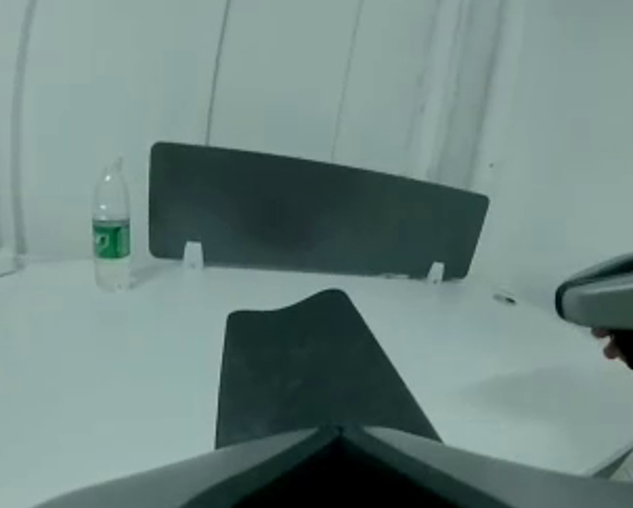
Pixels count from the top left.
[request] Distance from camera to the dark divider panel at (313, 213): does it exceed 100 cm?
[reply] no
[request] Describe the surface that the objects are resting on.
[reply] A smooth white tabletop
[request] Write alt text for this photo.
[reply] A gripper's view of a white desk with a dark divider panel, a clear bottle with a green label and a dark flat mat.
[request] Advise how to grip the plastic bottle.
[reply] Gently around its middle, without squeezing hard
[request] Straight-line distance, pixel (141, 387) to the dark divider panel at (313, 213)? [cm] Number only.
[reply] 47.6
